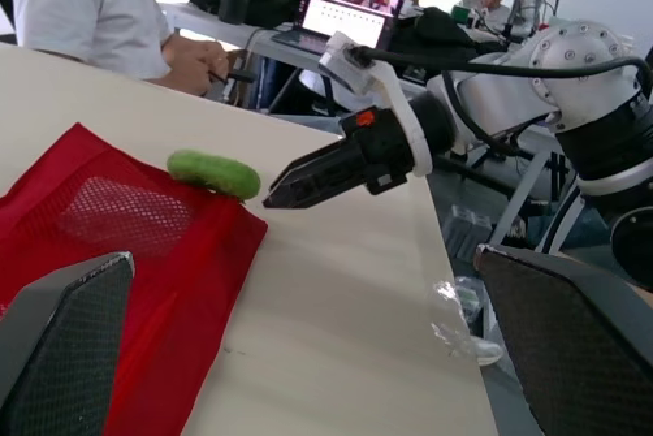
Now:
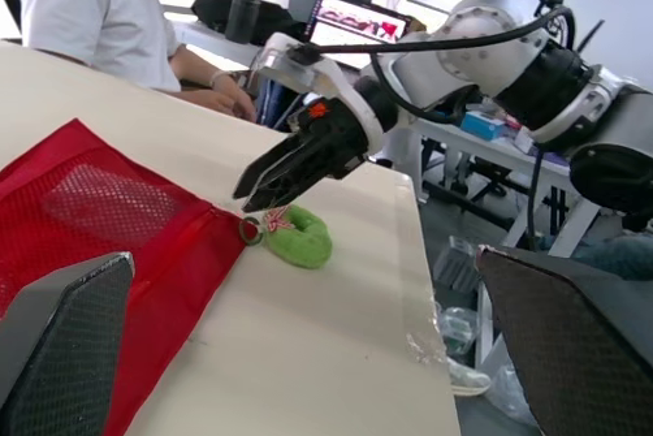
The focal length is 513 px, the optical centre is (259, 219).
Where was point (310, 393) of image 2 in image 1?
[343, 398]
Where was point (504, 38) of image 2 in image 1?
moved
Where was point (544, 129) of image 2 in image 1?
moved
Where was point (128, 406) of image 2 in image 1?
[169, 428]
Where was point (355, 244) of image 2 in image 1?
[372, 235]
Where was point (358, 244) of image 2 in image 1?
[375, 234]
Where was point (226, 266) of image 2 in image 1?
[248, 270]
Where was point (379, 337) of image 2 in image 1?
[405, 333]
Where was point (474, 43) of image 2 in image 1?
moved
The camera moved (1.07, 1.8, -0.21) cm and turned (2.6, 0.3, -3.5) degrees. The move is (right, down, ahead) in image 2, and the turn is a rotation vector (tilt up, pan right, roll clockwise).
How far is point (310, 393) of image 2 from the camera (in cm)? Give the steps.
Same point in image 1: (343, 398)
Lens distortion: small
With the camera's turn undone = (343, 398) rotated by (-2.6, -0.3, 3.5) degrees = (330, 429)
Parallax in y = 429 - 393 = 36 px
Pixels from centre = 429 - 219 = 210 px
Depth = (focal length · move down - pixels from centre · move ahead) / parallax = (513 · 1.8 - 210 · (-0.21)) / 36 = (923.4 - (-44.1)) / 36 = 967.5 / 36 = 26.9 cm
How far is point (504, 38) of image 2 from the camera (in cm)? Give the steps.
Same point in image 1: it moved, so can't triangulate
Depth by eye ≈ 32.8 cm
